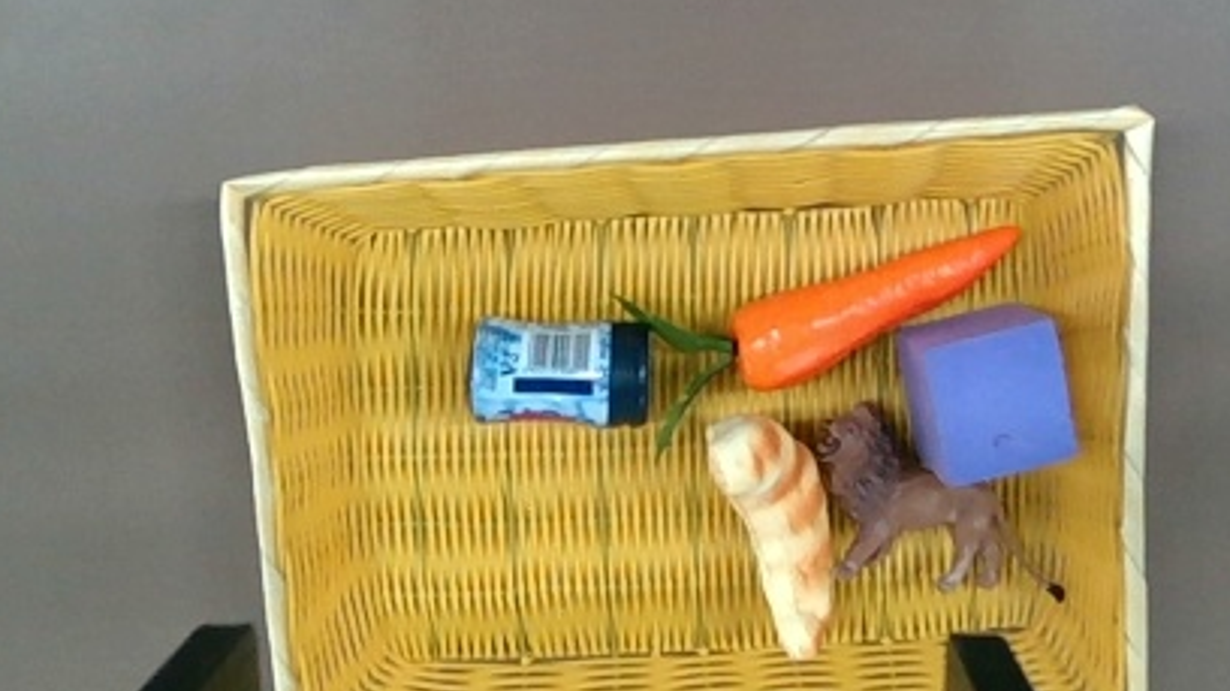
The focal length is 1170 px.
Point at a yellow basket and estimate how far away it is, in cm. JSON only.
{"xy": [290, 505], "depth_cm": 51.2}
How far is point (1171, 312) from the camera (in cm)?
54.3
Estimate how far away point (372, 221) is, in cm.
52.0
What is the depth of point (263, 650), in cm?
56.2
